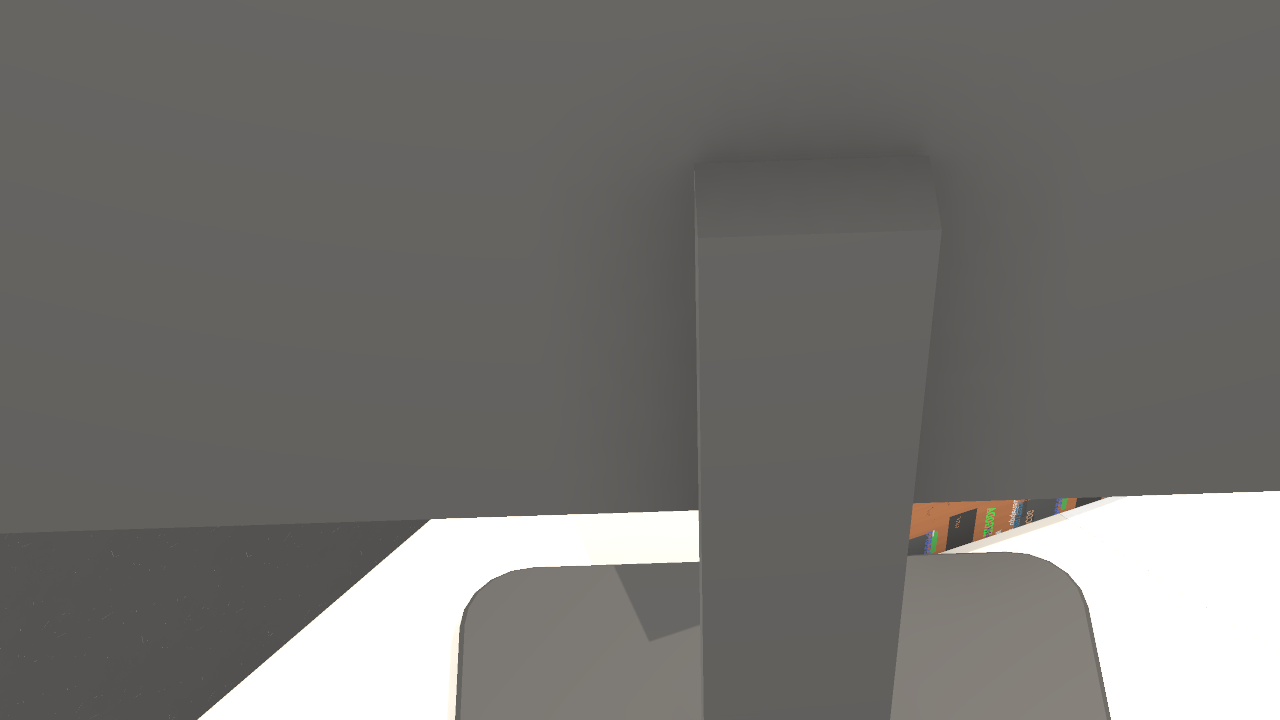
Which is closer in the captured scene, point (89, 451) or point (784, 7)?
point (784, 7)

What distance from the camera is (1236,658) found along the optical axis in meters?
0.727

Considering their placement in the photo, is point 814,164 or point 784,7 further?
point 814,164

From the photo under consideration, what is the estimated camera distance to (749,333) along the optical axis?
1.631 feet

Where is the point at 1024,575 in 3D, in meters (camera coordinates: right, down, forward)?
(0.136, 0.076, 0.741)

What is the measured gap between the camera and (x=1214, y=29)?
46.6cm

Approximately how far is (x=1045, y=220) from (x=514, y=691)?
0.949 feet

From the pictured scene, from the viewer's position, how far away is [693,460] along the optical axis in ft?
1.877

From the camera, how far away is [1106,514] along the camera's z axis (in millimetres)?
771

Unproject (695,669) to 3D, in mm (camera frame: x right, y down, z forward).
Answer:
(19, 106, 718)

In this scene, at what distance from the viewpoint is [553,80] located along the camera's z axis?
0.474 m

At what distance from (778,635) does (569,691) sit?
0.145m

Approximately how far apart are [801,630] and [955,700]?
0.462 ft

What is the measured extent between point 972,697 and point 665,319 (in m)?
0.240

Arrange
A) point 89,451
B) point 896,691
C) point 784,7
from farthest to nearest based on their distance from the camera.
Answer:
point 896,691
point 89,451
point 784,7

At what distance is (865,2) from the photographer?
459 mm

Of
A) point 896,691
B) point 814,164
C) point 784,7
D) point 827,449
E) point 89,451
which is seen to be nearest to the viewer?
point 784,7

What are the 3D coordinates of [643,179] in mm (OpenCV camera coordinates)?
(1, -43, 496)

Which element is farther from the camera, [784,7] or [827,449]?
[827,449]

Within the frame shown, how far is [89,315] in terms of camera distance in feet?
1.727

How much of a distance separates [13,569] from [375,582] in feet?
0.932

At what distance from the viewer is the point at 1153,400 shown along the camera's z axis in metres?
0.558

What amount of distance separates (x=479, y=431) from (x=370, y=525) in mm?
640
